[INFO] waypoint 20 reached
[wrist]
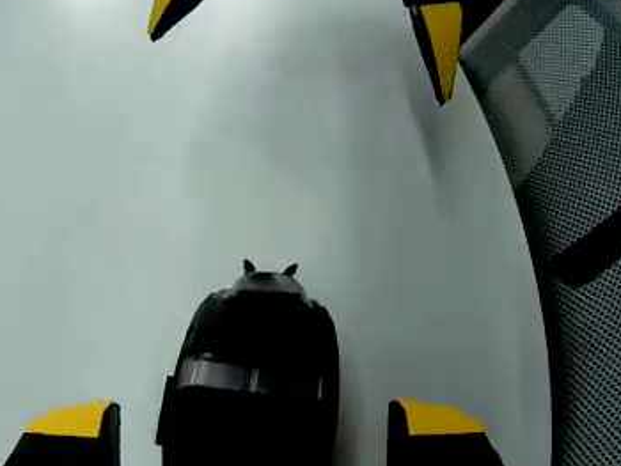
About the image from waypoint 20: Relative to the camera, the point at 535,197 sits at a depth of 0.268 meters.
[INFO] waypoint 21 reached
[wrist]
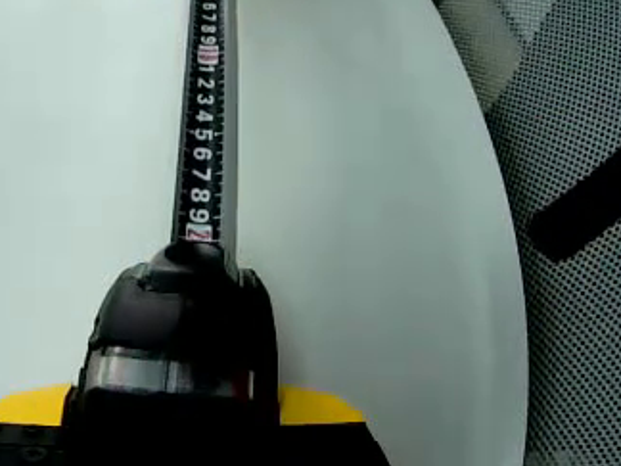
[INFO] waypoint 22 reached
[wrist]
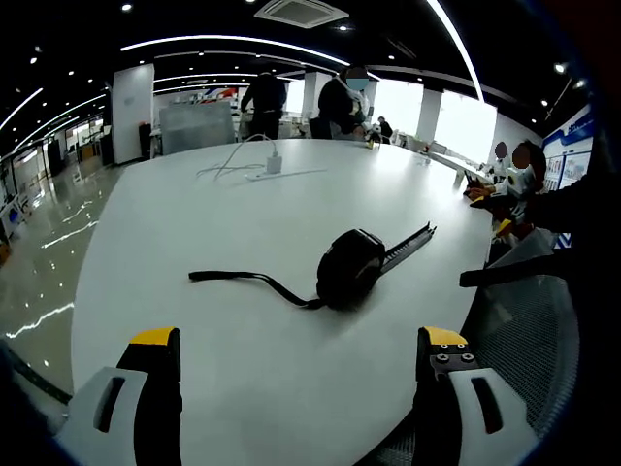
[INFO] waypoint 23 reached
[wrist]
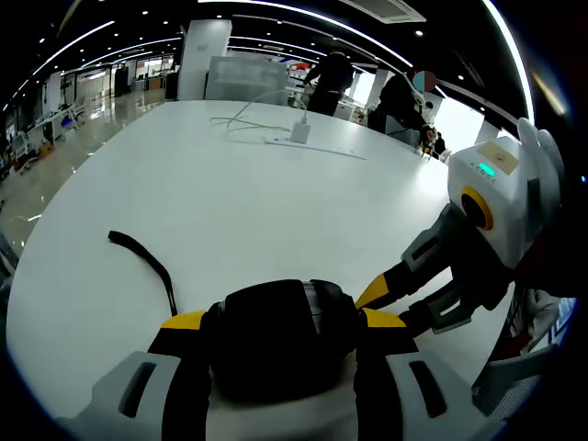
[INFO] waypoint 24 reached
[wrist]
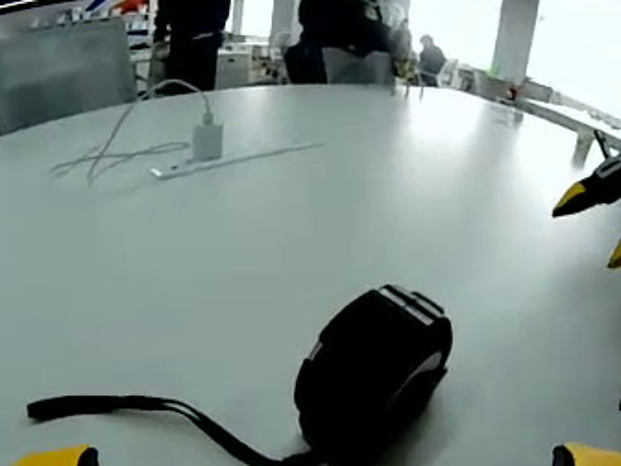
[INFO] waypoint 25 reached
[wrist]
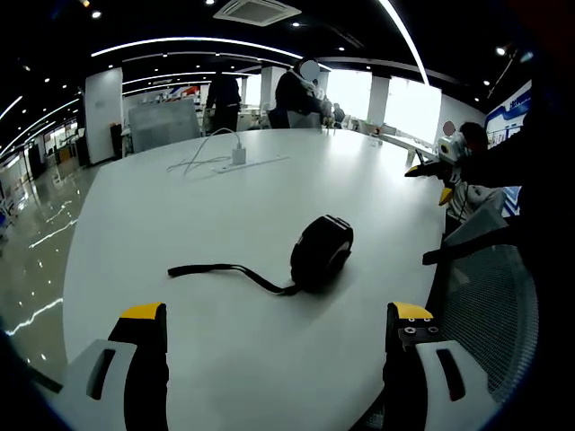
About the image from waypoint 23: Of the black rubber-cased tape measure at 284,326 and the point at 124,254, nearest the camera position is the black rubber-cased tape measure at 284,326.
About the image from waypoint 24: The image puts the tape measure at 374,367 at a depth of 0.159 meters.
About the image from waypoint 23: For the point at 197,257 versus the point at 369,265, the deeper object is the point at 369,265.
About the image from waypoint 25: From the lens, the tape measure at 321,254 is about 0.202 meters away.
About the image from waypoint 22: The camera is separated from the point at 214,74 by 4.228 meters.
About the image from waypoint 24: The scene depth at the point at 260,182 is 0.530 meters.
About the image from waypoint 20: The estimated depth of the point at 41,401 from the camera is 0.138 meters.
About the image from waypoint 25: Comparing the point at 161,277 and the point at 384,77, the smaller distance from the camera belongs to the point at 161,277.
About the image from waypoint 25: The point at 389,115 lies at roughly 4.391 meters from the camera.
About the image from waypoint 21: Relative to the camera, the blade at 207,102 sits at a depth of 0.191 meters.
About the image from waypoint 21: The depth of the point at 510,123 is 0.261 meters.
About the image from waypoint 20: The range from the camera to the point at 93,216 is 0.193 meters.
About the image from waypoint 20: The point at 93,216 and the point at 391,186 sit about 0.184 meters from each other.
